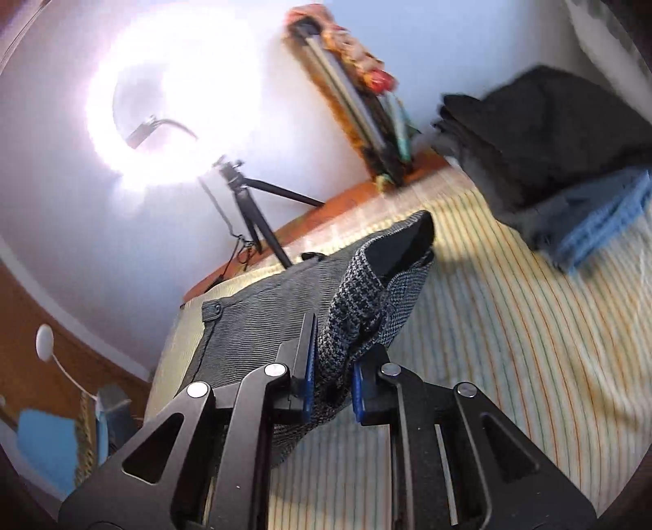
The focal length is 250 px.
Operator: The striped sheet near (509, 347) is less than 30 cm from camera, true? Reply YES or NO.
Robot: YES.
